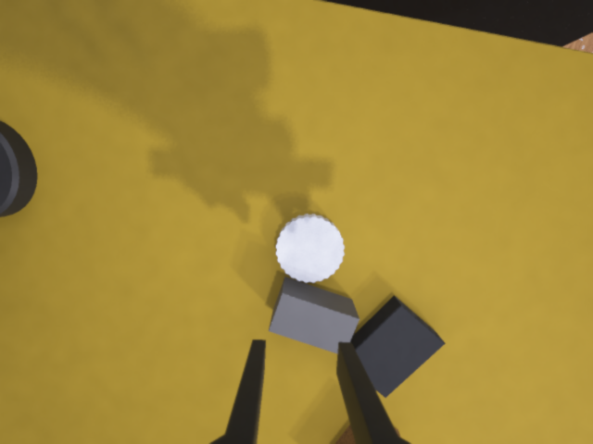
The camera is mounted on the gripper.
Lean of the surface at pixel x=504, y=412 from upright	90 deg
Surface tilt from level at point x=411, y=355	0 deg
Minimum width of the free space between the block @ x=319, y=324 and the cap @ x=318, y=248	0.6 cm
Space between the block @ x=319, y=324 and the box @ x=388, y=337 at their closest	1.2 cm
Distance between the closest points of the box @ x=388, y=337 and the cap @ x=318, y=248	6.2 cm
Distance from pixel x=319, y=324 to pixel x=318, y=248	6.3 cm
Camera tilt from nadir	10 deg
